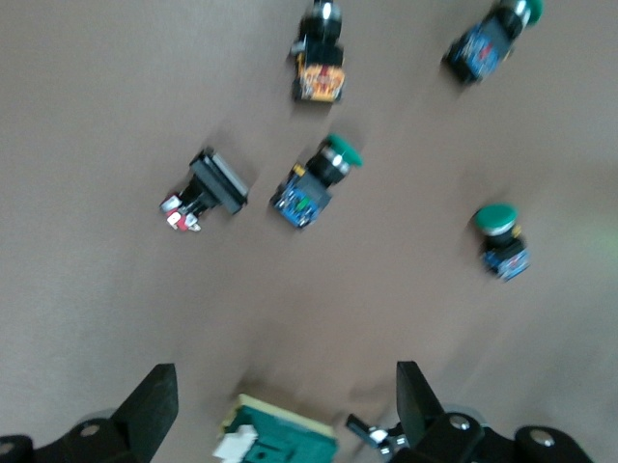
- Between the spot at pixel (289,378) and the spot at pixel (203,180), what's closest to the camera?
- The spot at pixel (203,180)
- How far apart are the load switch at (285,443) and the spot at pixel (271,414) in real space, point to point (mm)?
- About 31 mm
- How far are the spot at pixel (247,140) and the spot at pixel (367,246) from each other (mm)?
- About 150 mm
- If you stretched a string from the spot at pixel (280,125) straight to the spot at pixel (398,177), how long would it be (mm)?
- About 121 mm
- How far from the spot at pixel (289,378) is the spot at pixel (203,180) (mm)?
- About 225 mm
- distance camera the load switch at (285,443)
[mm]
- About 350 mm
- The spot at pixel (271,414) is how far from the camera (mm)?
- About 371 mm
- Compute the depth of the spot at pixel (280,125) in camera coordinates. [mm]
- About 307 mm
